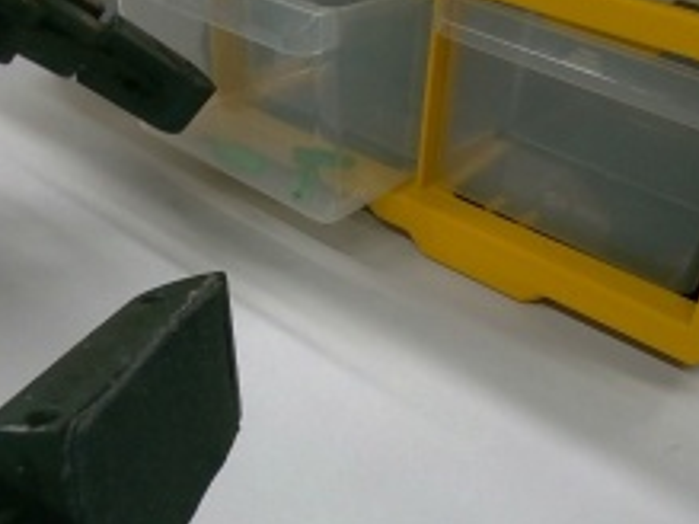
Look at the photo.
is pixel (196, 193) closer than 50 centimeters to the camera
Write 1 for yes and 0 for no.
1

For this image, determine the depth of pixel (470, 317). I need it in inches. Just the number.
10.1

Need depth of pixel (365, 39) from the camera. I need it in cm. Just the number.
22.9

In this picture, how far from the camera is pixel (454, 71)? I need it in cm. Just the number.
25.4

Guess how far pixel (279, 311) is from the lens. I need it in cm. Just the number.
26.0

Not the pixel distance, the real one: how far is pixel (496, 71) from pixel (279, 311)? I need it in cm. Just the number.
11.7

